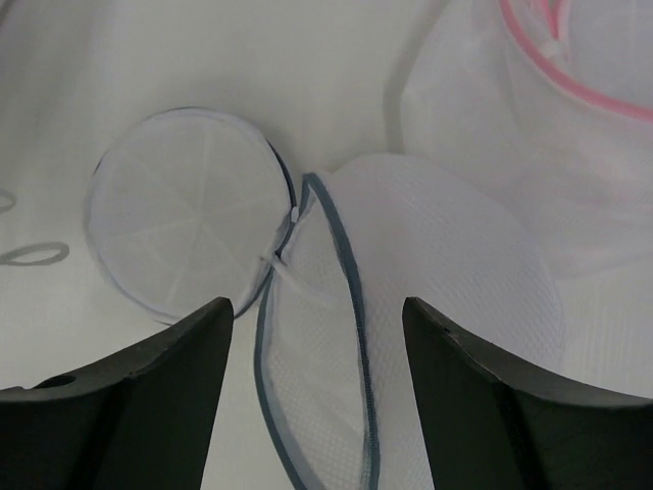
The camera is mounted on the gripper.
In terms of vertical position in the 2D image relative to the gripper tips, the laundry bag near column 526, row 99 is further up.
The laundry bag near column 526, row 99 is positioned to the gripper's right.
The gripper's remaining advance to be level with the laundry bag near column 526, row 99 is 0.14m.
